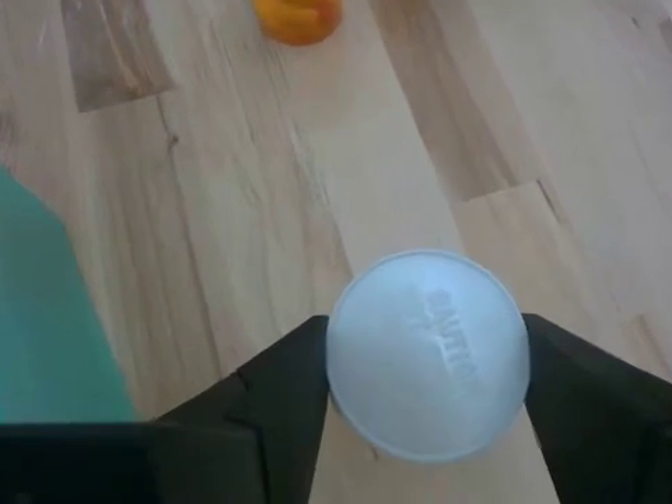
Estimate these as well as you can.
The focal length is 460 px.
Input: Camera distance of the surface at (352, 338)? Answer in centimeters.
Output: 9.4cm.
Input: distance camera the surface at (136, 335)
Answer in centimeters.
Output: 16.8cm.
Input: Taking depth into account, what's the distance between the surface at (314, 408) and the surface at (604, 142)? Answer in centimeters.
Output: 16.6cm.
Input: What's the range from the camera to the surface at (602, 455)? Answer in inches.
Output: 2.6in.
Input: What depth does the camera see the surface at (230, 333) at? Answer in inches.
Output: 6.5in.
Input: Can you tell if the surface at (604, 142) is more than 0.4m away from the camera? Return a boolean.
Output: False
